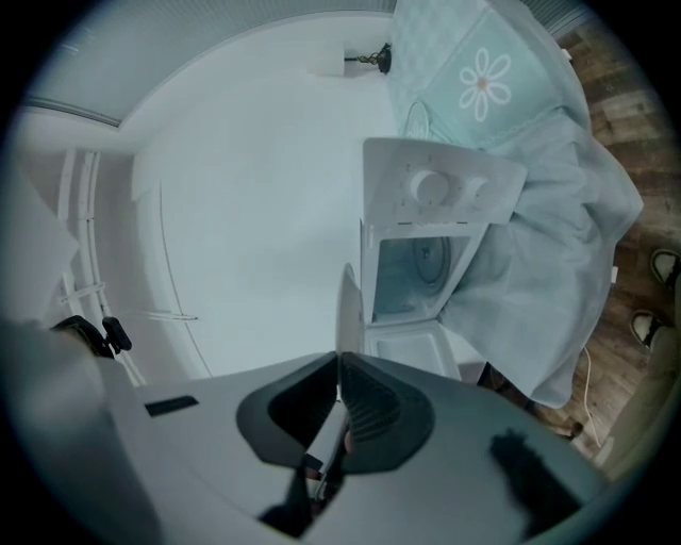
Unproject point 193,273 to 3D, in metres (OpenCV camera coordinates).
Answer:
(-0.839, 0.005, 0.723)

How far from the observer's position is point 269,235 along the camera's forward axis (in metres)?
0.670

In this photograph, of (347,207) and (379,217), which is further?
(347,207)

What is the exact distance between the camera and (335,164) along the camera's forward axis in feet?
1.980

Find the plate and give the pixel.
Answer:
(348, 302)

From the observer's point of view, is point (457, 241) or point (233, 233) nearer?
point (457, 241)

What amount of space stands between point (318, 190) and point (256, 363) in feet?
3.304

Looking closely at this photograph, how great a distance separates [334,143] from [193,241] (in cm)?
87.4

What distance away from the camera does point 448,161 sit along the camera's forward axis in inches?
5.06

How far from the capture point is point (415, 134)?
1.318ft

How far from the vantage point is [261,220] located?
657mm

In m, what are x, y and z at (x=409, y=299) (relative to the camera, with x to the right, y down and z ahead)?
(0.219, 0.088, 0.487)

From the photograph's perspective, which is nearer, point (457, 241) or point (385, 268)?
point (457, 241)

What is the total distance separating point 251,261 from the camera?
696mm

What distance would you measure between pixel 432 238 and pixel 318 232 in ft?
1.458

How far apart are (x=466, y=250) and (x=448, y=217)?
0.134 meters

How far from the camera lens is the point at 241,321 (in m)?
0.769

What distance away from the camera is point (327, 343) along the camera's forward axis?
77.1 centimetres
